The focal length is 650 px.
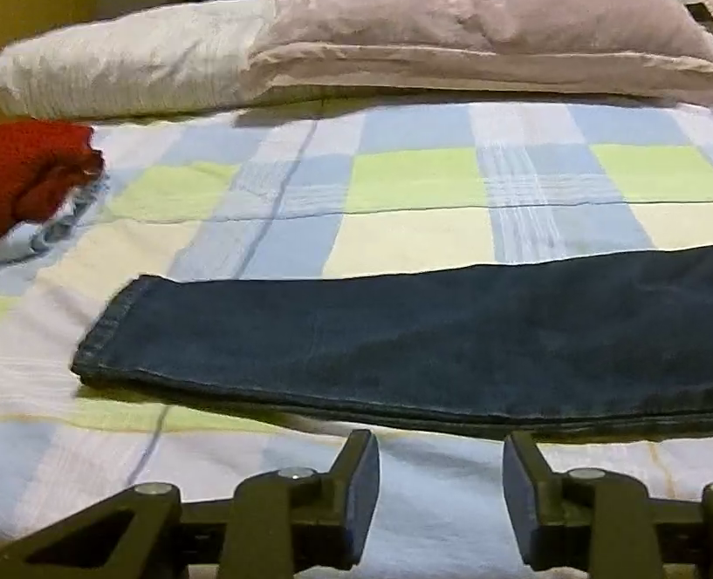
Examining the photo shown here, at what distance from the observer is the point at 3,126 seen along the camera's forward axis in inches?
29.18

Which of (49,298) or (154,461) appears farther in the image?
(49,298)

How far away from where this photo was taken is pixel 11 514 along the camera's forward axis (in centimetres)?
33.3

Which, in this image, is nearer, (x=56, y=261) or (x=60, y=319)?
(x=60, y=319)

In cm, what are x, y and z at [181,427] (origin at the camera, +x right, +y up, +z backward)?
(-10.8, -8.4, -38.8)

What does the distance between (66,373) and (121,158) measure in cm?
53.6

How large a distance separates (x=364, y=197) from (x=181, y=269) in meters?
0.215

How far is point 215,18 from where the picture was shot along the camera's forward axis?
110.9 centimetres

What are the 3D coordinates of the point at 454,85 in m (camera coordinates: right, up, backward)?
(0.138, 0.300, -0.922)

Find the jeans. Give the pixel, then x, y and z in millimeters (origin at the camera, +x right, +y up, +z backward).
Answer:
[586,342], at (146, -34, -402)

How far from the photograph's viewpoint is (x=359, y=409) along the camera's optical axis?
1.253 feet

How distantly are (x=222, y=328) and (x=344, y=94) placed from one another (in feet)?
2.040

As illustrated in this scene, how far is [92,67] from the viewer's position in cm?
100.4

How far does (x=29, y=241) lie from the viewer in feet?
2.053

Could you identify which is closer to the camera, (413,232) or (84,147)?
(413,232)

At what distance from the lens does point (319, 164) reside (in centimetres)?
78.6

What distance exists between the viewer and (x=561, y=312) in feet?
1.420

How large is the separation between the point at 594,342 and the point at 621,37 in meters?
0.654
